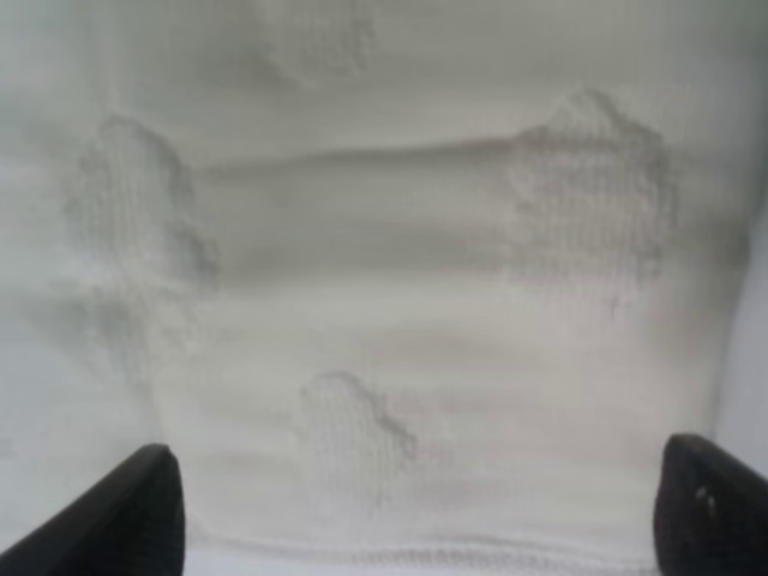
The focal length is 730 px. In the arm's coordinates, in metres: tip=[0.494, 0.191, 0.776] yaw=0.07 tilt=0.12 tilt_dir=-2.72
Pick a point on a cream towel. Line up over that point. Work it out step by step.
Cream towel: pixel (396, 276)
Where the gripper would land: (422, 380)
Gap right in the picture ≈ -0.005 m
Gap up in the picture ≈ 0.023 m
Picture right, in the arm's axes = (cos(yaw), sin(yaw)) = (cos(0.07), sin(0.07)) = (0.998, 0.070)
Picture up, in the arm's axes = (-sin(yaw), cos(yaw)) = (-0.070, 0.998)
Move = gap right * picture right + gap up * picture up = -0.005 * (0.998, 0.070) + 0.023 * (-0.070, 0.998) = (-0.007, 0.023) m
Goal = tip + move = (0.494, 0.191) + (-0.007, 0.023) = (0.487, 0.214) m
Distance to move = sqrt((-0.007)^2 + 0.023^2) = 0.024 m
Lined up before moving (within 0.02 m)? 0.024 >= 0.02, so no
